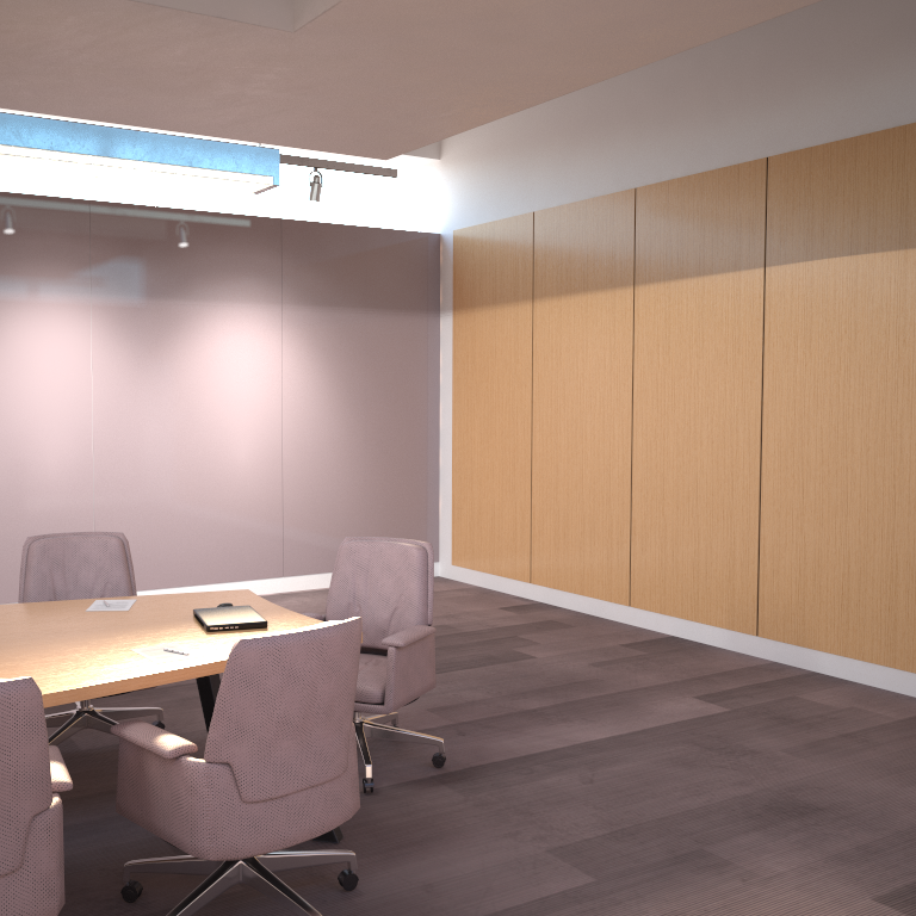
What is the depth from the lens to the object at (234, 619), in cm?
401.1
